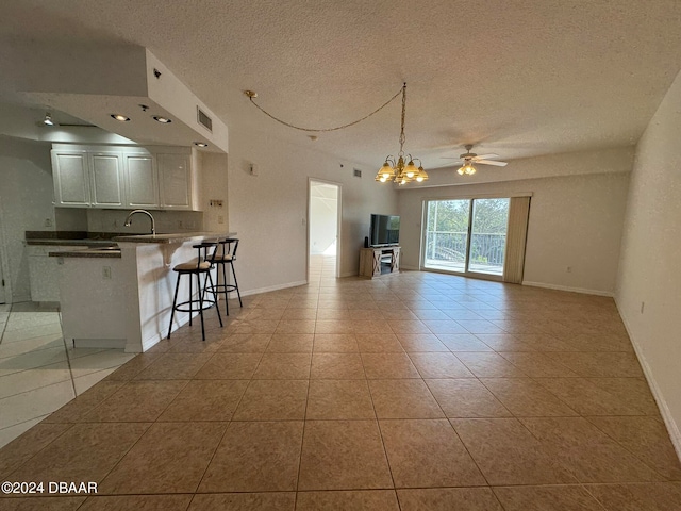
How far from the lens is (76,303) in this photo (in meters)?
2.53

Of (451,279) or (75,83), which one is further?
(451,279)

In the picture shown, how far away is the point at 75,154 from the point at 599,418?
6331 millimetres

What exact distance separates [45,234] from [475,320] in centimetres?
621

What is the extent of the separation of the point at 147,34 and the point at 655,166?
4954 mm

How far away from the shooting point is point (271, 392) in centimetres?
198

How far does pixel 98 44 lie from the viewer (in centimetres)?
223

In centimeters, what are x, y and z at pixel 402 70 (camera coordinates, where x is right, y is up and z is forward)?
(57, 170, 248)

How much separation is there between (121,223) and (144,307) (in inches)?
97.6

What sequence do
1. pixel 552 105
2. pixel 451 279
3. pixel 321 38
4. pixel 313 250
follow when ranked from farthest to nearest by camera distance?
pixel 313 250, pixel 451 279, pixel 552 105, pixel 321 38

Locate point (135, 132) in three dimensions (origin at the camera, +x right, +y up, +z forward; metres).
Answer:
(-2.45, 1.47, 3.23)

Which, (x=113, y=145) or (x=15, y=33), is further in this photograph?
(x=113, y=145)

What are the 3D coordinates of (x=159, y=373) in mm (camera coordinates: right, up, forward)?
(-1485, -962, 2205)

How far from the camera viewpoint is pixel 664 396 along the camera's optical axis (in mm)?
1842

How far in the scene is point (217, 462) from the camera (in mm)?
1398

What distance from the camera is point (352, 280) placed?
6.01m

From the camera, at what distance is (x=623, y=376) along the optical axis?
7.47 ft

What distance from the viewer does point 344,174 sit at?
6.07 m

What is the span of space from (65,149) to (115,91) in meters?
2.46

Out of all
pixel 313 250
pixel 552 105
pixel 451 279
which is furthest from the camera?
pixel 313 250

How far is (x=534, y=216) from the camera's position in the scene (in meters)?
5.75

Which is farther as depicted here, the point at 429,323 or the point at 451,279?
the point at 451,279

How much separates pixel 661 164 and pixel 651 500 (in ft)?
9.91
